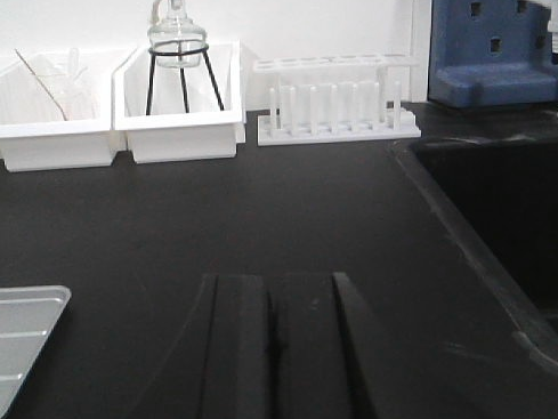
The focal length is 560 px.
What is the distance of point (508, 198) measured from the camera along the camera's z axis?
0.758 metres

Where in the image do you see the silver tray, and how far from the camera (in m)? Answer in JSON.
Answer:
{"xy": [6, 361], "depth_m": 0.385}

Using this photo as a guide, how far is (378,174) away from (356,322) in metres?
0.567

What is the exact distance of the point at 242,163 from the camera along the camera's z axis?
0.705 metres

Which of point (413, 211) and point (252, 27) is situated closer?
point (413, 211)

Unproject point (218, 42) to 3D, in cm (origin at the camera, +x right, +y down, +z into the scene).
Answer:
(-9.5, -26.1, 86.7)

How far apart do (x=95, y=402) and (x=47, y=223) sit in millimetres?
276

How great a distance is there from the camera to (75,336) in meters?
0.416

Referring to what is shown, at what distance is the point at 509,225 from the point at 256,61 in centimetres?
41.7

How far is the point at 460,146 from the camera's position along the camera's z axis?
0.728 metres

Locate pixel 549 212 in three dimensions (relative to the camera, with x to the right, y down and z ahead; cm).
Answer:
(36.2, 0.4, 77.0)

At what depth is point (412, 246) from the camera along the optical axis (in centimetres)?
50.7

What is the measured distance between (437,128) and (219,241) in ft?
1.305

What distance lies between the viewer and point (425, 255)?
0.492 meters

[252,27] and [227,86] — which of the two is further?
[252,27]

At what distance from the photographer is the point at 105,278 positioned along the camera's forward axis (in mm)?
484

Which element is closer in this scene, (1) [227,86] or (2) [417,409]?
(2) [417,409]

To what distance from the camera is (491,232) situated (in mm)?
777
